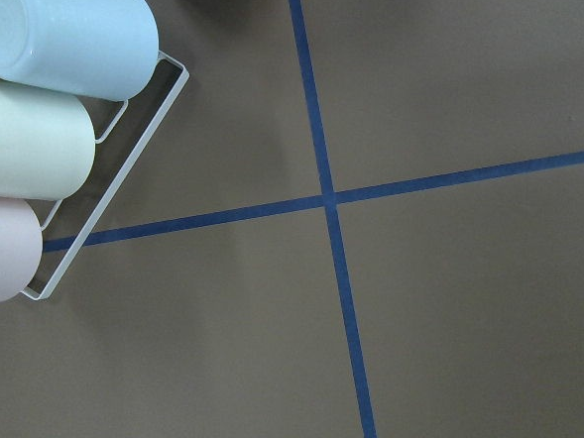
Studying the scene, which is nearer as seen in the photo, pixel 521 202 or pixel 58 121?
pixel 58 121

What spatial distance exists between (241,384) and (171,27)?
0.984ft

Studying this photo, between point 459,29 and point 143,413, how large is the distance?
15.88 inches

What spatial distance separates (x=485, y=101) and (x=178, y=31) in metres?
0.26

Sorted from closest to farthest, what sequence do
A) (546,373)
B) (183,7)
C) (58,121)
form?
(58,121) < (546,373) < (183,7)

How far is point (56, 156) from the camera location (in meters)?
0.27

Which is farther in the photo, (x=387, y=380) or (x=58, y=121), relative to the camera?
(x=387, y=380)

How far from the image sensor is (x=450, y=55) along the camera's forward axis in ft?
1.25

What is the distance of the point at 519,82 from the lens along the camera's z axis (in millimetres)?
377

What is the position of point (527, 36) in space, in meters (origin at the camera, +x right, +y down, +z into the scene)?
(0.193, -0.150, 0.379)

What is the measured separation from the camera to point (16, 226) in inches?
10.74

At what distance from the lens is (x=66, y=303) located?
372mm

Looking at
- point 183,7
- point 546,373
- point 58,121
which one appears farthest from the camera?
point 183,7

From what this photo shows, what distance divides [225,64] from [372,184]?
15.7 centimetres

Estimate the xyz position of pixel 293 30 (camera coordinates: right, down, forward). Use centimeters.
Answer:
(0.2, -15.7, 38.4)

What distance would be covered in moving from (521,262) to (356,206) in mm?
136

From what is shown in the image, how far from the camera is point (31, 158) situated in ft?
0.85

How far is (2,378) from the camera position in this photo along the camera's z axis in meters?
0.37

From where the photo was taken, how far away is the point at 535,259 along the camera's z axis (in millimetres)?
368

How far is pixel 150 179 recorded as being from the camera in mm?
377

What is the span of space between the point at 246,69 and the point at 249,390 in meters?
0.26

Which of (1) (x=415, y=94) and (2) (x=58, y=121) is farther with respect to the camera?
(1) (x=415, y=94)

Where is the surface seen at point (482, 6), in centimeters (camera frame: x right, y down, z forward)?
(15.7, -17.5, 38.1)
